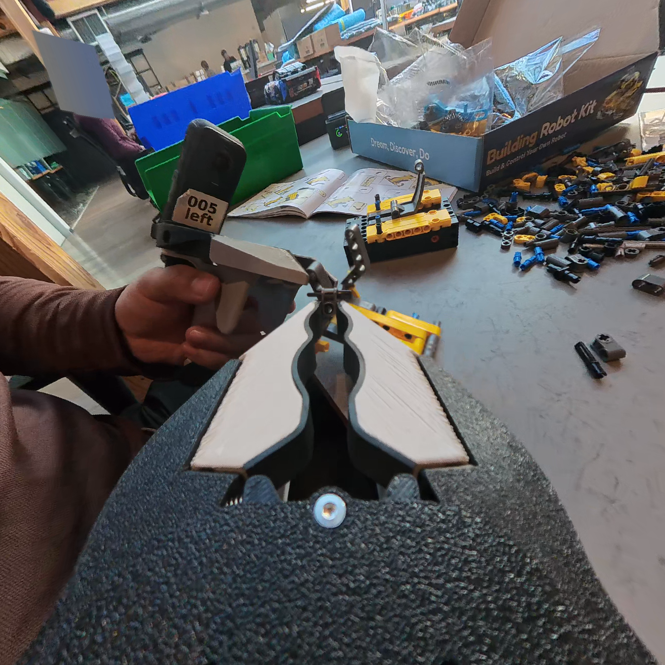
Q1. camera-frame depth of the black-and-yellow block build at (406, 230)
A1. 24.8 cm

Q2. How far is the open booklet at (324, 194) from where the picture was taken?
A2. 41.9 cm

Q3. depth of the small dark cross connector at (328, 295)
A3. 14.0 cm

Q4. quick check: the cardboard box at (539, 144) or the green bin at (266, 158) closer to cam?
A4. The cardboard box

